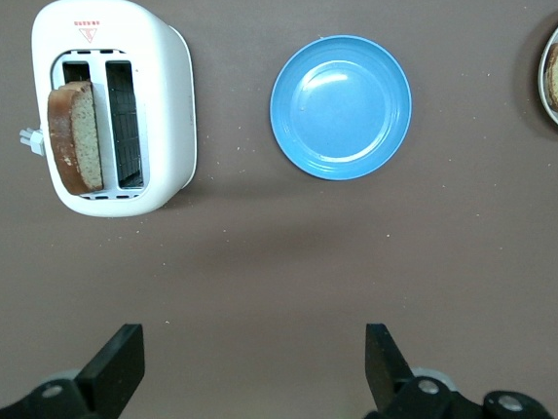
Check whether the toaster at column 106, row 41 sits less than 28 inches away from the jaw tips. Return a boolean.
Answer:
True
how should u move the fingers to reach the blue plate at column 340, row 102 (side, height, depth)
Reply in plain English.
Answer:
3.8 inches to the right, 6.0 inches up and 15.4 inches forward, gripper frame.
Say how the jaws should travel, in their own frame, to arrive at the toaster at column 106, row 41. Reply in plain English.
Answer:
In the end effector's own frame, reaching the toaster at column 106, row 41 takes a move of 6.2 inches to the left, 7.4 inches up and 8.5 inches forward.
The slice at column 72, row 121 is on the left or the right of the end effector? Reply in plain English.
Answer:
Left, judging by the image.
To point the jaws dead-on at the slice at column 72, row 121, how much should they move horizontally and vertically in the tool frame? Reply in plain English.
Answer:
The sideways and vertical offset from the gripper's axis to the slice at column 72, row 121 is 6.8 inches to the left and 4.2 inches up.
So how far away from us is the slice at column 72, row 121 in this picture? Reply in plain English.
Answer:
That's 12.9 inches.
